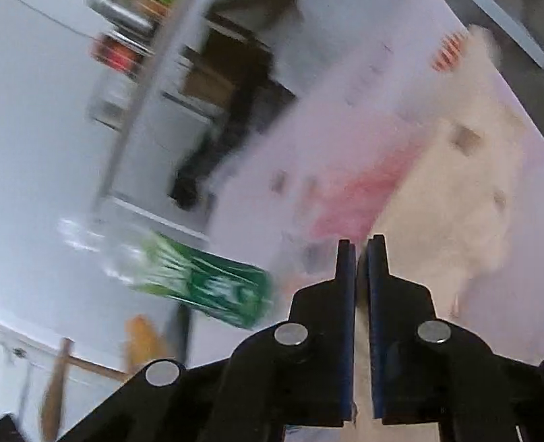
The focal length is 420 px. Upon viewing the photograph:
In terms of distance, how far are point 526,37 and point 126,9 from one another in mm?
883

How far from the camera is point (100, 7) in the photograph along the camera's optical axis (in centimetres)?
79.3

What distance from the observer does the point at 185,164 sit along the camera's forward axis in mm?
1411

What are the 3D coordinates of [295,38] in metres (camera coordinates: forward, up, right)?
(1.200, 0.561, 0.060)

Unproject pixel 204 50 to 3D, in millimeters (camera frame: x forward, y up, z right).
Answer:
(1756, 753, -329)

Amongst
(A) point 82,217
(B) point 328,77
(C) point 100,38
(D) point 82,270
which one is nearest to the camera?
(A) point 82,217

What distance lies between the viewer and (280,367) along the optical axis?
0.08 m

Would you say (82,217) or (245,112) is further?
(245,112)

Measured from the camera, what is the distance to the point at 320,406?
7.3 cm

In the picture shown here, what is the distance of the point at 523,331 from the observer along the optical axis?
17.5cm

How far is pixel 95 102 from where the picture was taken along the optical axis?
131.3 centimetres

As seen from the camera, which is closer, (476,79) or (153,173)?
(476,79)

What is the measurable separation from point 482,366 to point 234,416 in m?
0.04

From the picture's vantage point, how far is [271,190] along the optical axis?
578 millimetres

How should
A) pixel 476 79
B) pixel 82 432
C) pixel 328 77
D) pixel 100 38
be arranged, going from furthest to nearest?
pixel 100 38
pixel 328 77
pixel 476 79
pixel 82 432

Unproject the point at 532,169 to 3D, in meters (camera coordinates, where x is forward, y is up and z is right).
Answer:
(0.202, 0.026, 0.148)

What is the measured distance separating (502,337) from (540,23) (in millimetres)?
964

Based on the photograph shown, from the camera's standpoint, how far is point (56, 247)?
5.854 ft

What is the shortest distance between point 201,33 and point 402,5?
5.557 feet

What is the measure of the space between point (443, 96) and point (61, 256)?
189.1 cm

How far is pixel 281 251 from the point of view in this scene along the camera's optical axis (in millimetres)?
475

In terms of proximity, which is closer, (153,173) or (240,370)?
(240,370)

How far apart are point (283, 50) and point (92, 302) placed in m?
1.39
